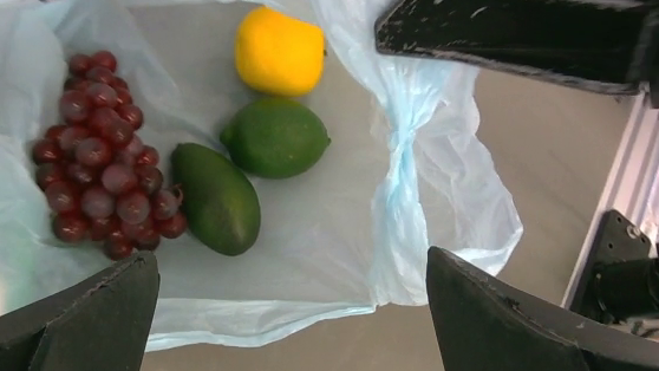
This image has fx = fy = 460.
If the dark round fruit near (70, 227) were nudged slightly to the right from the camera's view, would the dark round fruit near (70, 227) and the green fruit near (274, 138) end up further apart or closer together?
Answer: Closer together.
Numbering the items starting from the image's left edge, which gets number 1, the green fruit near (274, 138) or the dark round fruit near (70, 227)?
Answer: The dark round fruit.
